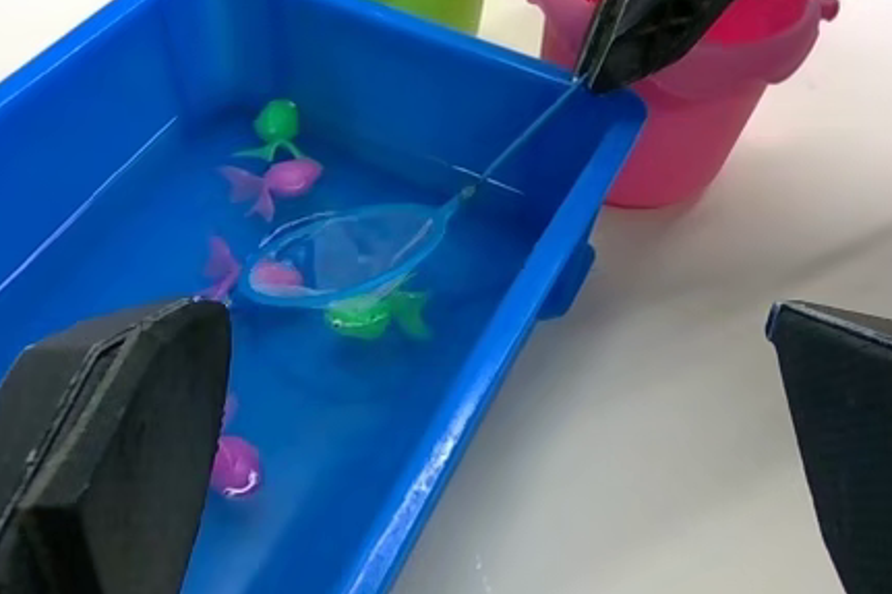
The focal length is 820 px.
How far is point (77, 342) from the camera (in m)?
0.07
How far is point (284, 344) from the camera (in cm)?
30.1
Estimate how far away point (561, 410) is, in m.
0.31
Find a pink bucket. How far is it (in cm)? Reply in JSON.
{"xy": [702, 100], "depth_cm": 29.7}
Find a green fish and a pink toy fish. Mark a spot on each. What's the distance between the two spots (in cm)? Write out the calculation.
Green fish: pixel (280, 121), depth: about 34.4 cm
Pink toy fish: pixel (288, 179), depth: about 33.7 cm
Difference in the image plane: about 2.7 cm
Depth difference = 34.4 - 33.7 = 0.7 cm
Distance = sqrt(difference in the image plane^2 + depth difference^2) = sqrt(2.7^2 + 0.7^2) = 2.8 cm
